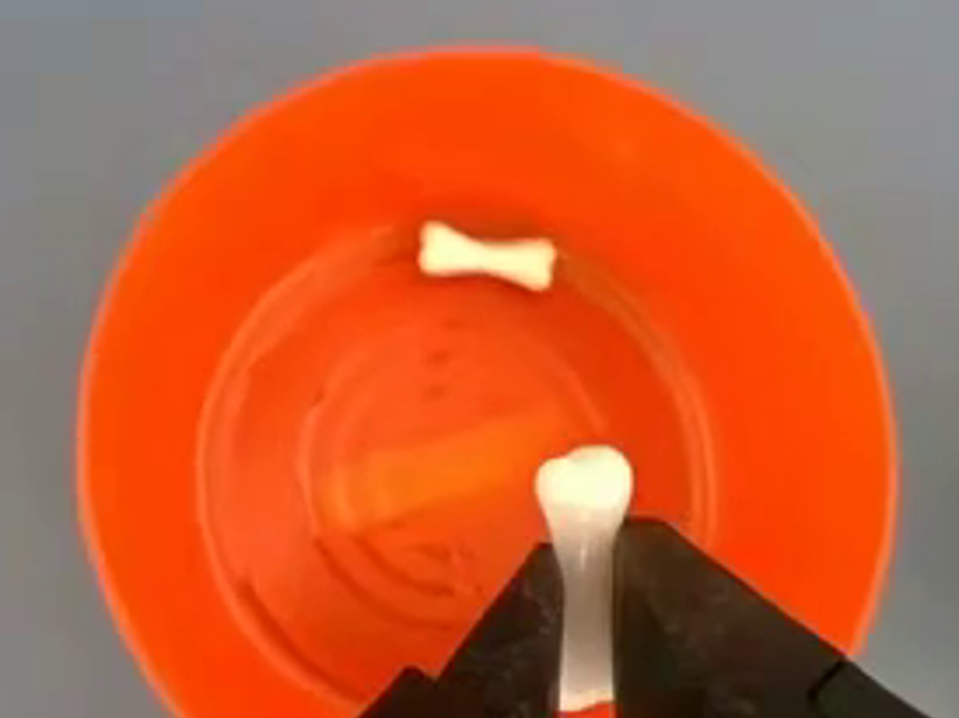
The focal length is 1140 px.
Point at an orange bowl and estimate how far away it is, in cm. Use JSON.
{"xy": [183, 439], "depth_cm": 18.5}
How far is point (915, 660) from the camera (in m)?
0.212
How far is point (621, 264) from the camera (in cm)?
20.5
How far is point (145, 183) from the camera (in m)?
0.208
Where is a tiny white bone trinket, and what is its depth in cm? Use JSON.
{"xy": [582, 502], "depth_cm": 10.1}
